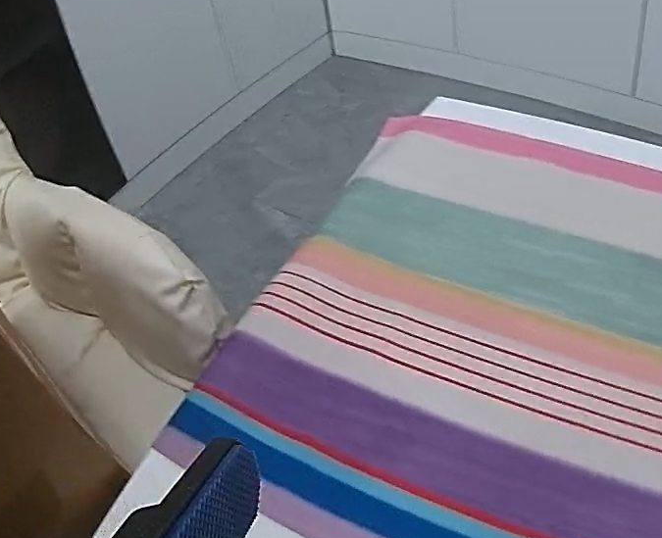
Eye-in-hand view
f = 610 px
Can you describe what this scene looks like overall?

A white table covered with a brightly striped cloth stands in a room with a grey floor and pale panelled walls or cabinets. Puffy cream-colored seating is beside the table on the left, with something brown in the lower left corner. Part of a black and blue gripper shows at the bottom.

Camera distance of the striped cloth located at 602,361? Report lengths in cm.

37.4

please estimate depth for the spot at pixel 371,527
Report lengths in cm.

33.7

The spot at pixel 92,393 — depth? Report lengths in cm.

51.9

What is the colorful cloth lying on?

The colorful cloth is spread over a white tabletop.

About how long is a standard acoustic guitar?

A standard full-size acoustic guitar is about one meter long.

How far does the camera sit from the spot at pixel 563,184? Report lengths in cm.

49.8

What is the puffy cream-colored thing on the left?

It looks like a padded seat, such as an armchair or sofa, with a leather-like cover.

